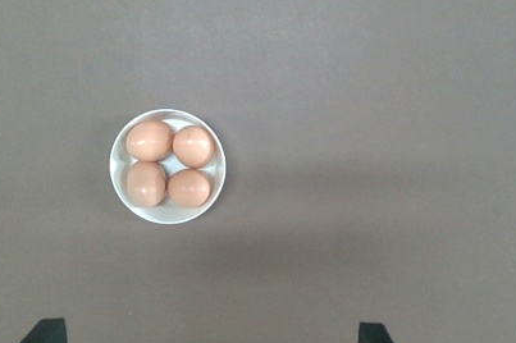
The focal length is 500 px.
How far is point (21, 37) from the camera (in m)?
0.538
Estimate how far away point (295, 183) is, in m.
0.556
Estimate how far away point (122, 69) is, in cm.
54.1
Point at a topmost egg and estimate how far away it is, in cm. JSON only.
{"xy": [149, 141], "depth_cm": 50.2}
